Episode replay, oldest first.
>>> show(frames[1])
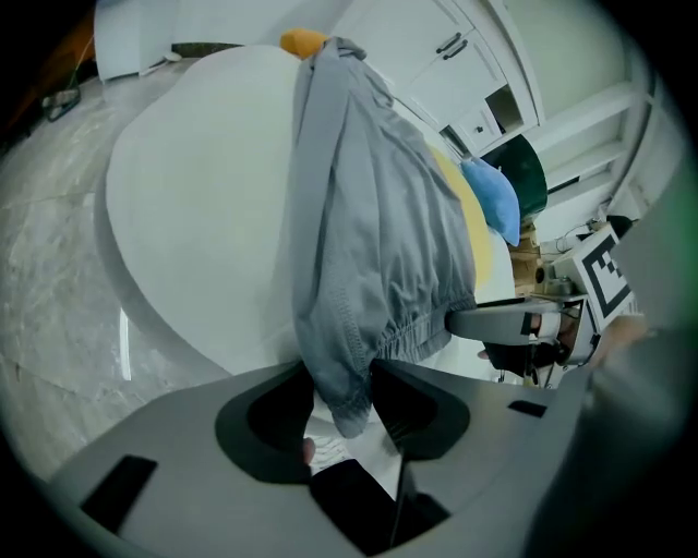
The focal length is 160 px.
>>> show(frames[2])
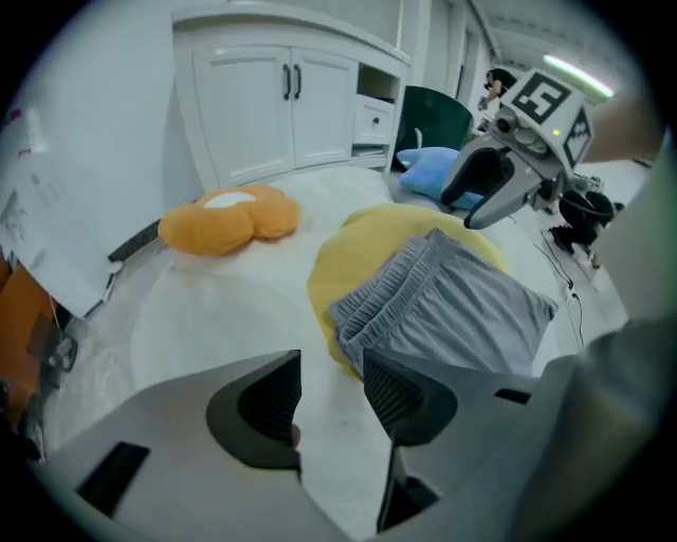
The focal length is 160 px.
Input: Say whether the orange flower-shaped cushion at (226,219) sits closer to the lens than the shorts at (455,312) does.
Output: no
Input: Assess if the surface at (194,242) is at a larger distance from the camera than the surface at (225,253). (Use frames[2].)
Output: no
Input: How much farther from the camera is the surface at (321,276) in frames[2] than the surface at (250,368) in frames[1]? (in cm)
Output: 14.5
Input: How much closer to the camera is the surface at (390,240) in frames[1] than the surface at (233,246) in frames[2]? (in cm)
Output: 10.5
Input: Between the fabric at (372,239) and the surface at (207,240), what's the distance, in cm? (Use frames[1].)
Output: 10.6
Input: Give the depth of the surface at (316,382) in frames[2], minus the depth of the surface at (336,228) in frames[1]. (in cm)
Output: 2.1
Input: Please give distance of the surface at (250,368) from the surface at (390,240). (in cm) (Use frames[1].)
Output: 13.0
